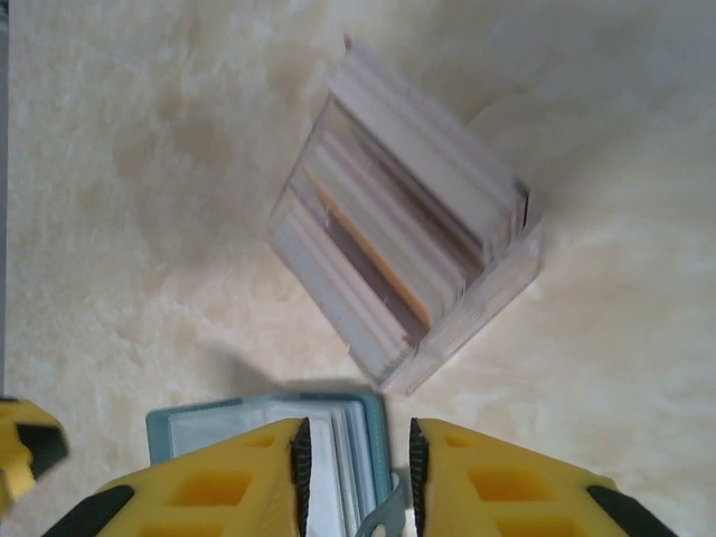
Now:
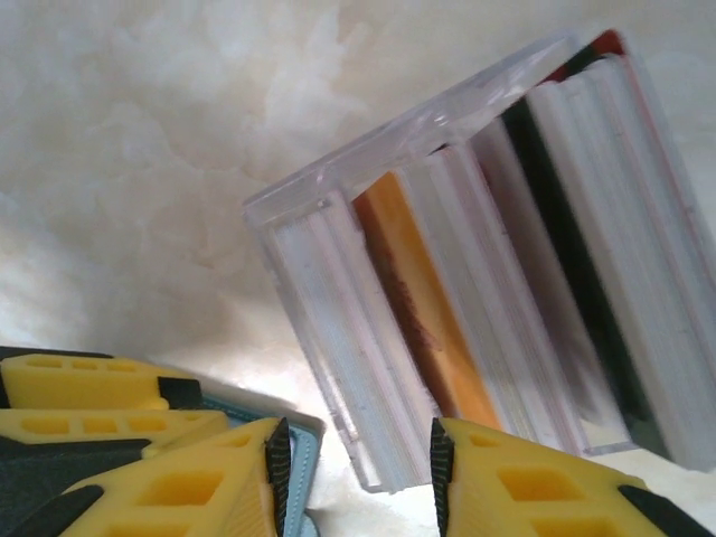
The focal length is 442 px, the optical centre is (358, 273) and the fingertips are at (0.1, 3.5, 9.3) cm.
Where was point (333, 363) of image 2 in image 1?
[315, 290]
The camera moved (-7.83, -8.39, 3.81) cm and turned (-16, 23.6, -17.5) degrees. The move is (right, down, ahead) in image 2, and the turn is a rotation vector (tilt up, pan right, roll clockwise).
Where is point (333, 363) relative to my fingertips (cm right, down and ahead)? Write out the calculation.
In image 1: (315, 290)
Lens distortion: small
With the camera's turn undone = (315, 290) rotated by (16, -23.6, 17.5) degrees = (125, 110)
Disparity in y = 110 − 363 = -253 px
Pixels from centre = 110 − 273 = -163 px
Depth = (focal length × move down − pixels from centre × move ahead) ÷ disparity = (442 × (-8.39) − (-163) × 3.81) ÷ (-253) = (-3708.38 − (-621.03)) ÷ (-253) = -3087.35 ÷ (-253) = 12.2 cm
Right of the camera = (x − centre x) × depth ÷ focal length = (333 − 358) × 12.2 ÷ 442 = -0.7 cm
Down from the camera = (y − centre y) × depth ÷ focal length = (363 − 273) × 12.2 ÷ 442 = 2.5 cm
From the fingertips = (right, down, depth) − fingertips = (-0.7, 2.5, 12.2) − (0.1, 3.5, 9.3) = (-0.8, -1.0, 2.9) cm
Between the fingers? no
